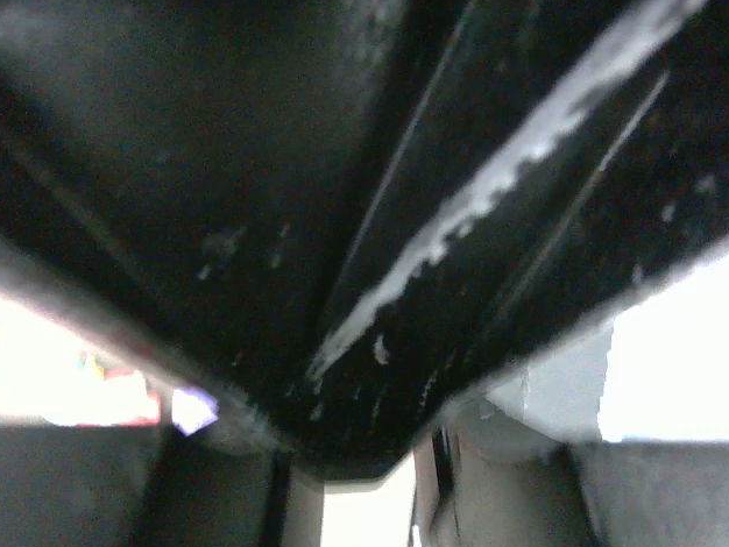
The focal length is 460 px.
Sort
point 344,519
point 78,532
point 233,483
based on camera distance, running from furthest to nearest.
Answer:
point 344,519
point 233,483
point 78,532

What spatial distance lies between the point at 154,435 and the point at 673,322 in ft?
1.122

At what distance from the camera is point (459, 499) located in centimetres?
6.0

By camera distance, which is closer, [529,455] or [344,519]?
[529,455]

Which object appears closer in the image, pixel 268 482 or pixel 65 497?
pixel 65 497

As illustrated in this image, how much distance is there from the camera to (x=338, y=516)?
32.1 cm

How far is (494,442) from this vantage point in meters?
0.045

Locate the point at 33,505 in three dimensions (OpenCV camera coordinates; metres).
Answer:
(-0.022, 0.016, 0.030)

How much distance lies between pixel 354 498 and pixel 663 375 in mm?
227

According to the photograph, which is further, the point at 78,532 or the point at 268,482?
the point at 268,482

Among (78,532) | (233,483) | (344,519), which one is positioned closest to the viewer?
(78,532)

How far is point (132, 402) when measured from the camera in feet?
0.968

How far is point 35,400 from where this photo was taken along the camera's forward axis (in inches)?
12.62

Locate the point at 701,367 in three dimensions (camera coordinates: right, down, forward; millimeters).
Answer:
(225, 62, 298)

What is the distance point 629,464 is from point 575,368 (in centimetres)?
30.0

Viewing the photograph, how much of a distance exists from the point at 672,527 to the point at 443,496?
0.164ft

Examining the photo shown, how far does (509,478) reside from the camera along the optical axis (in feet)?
0.161

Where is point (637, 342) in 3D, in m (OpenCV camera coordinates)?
(0.181, 0.046, 0.298)

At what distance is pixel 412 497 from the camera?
1.043ft

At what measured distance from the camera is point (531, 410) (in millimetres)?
304

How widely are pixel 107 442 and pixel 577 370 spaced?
1.037 ft

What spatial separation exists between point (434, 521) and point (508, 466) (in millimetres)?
46

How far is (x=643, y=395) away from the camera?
30.1cm
